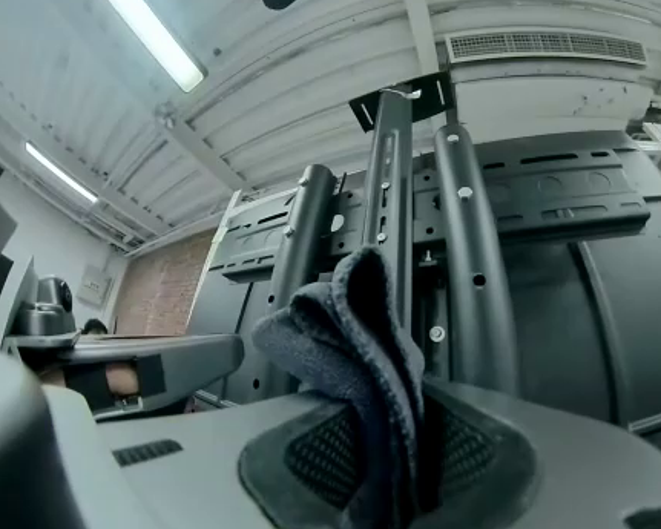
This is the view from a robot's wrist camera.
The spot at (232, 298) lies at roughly 550 mm from the camera.
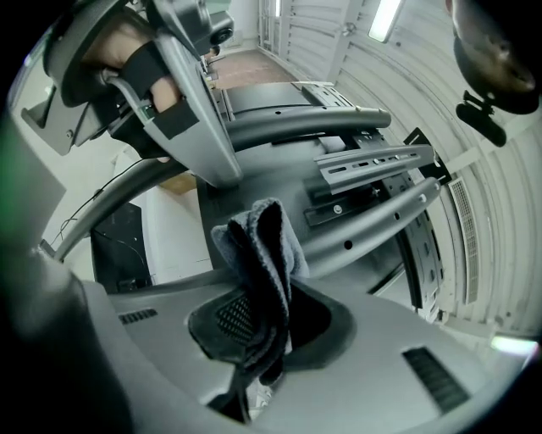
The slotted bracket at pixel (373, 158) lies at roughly 217 mm from the camera.
